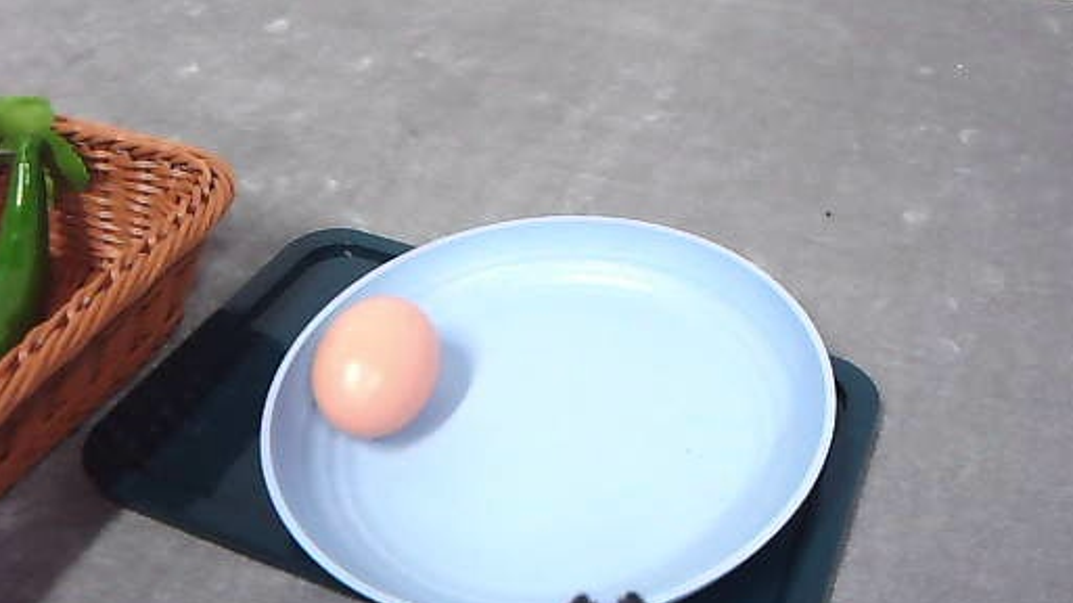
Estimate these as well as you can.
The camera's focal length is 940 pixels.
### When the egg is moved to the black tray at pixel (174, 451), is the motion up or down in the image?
down

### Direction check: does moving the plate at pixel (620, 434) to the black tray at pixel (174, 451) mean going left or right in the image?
left

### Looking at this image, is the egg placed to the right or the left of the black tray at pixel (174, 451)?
right

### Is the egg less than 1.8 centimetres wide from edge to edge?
no

